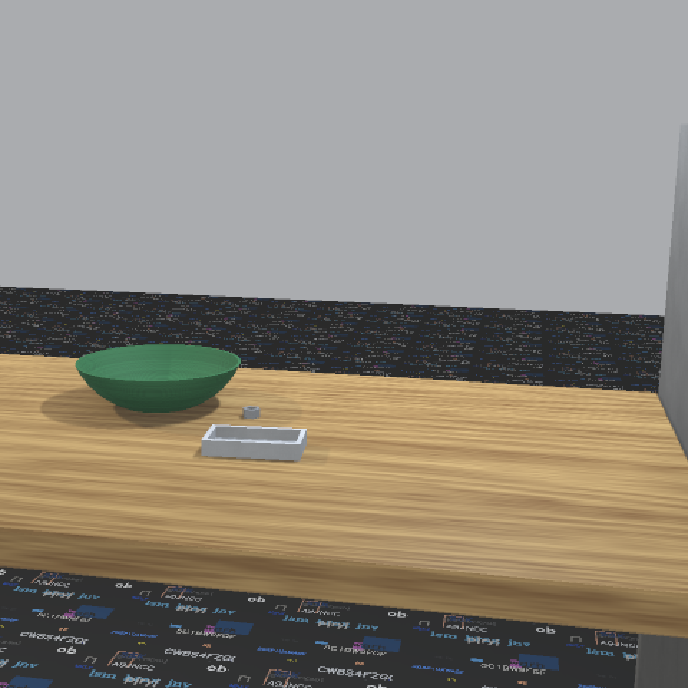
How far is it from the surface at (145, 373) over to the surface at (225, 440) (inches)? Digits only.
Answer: 10
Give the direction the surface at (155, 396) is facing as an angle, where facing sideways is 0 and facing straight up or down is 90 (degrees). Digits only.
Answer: 39
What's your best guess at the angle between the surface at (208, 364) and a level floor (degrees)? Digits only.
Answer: 53
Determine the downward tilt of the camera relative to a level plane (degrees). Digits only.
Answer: 12
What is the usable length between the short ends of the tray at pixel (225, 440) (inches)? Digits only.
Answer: 3
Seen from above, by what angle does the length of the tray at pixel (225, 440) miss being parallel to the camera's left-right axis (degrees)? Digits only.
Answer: 5
